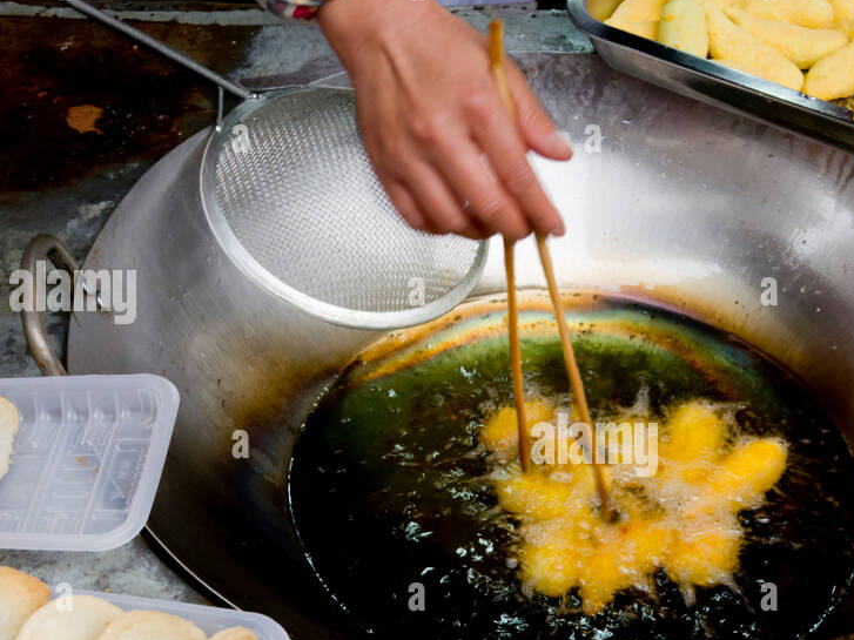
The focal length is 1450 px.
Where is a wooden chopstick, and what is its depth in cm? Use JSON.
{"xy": [553, 290], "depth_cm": 70.8}
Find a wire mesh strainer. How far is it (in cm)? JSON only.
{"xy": [324, 216], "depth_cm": 81.6}
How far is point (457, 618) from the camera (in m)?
0.743
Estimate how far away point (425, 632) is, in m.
0.737
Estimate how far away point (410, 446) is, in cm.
83.1
